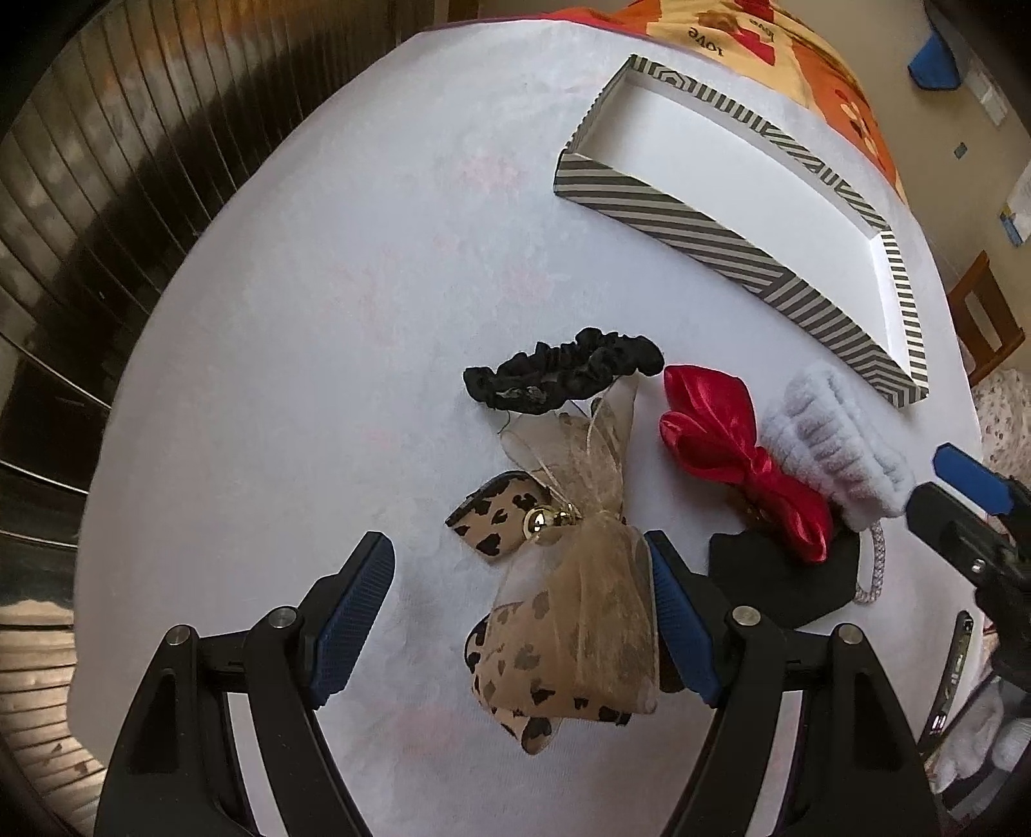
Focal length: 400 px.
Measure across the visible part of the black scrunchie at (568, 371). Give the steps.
Physical span ≈ 7.2 cm
Opposite edges: (476, 401), (650, 340)
Span in pixels = √((650 − 476)² + (401 − 340)²) = 184 px
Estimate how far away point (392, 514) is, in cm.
14.1
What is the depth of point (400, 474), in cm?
14.7
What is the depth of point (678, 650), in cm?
7.9
